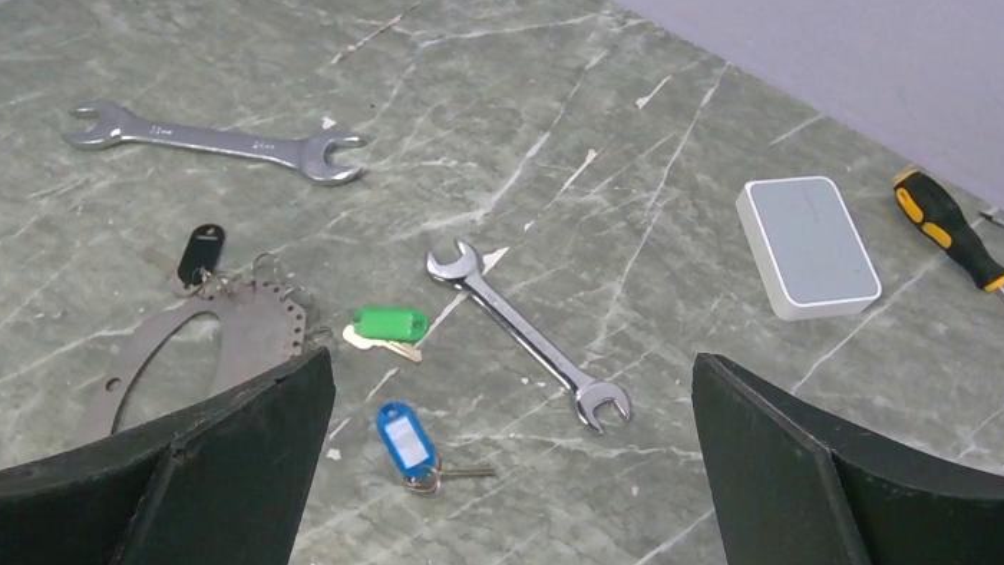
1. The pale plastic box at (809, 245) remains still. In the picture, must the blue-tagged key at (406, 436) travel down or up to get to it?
up
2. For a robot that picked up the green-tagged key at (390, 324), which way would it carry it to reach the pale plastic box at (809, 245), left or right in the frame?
right
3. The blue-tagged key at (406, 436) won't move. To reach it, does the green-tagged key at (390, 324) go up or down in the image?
down
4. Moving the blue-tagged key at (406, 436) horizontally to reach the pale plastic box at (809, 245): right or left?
right
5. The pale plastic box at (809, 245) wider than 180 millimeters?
nope
